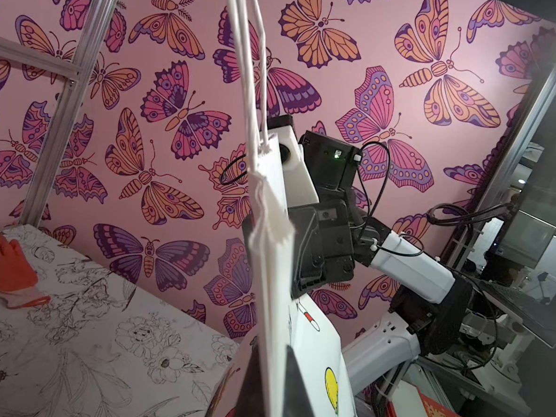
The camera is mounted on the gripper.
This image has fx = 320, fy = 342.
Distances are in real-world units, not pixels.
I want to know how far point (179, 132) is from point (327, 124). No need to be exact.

36cm

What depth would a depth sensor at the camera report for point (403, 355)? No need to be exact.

53cm.

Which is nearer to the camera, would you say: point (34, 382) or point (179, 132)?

It looks like point (34, 382) is nearer.

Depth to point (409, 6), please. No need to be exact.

Approximately 66cm.

